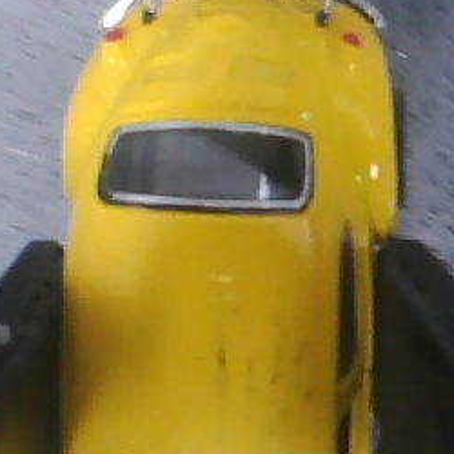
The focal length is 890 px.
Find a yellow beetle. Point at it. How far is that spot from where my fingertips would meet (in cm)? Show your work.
Where the fingertips would meet: pixel (219, 352), depth ~ 11.6 cm
Yellow beetle: pixel (231, 162), depth ~ 10.5 cm
Ahead = object depth - fingertip depth = 10.5 - 11.6 = -1.1 cm
Right of the fingertips ~ 0.1 cm
Down from the fingertips ~ -2.5 cm
Straight-line distance = sqrt(ahead**2 + right**2 + down**2) = sqrt((-1.1)**2 + 0.1**2 + (-2.5)**2) = 2.7 cm
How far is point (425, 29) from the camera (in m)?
0.210
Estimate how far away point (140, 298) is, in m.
0.102
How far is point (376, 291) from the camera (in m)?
0.117
